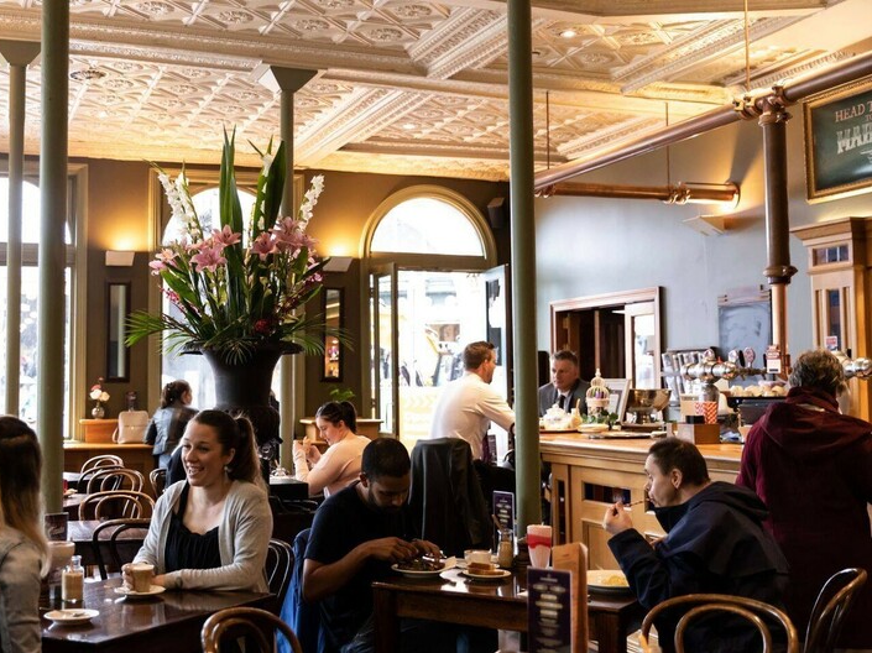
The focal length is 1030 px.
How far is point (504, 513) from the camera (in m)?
3.74
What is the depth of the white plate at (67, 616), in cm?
287.4
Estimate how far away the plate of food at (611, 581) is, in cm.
328.3
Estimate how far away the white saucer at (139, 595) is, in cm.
319.8
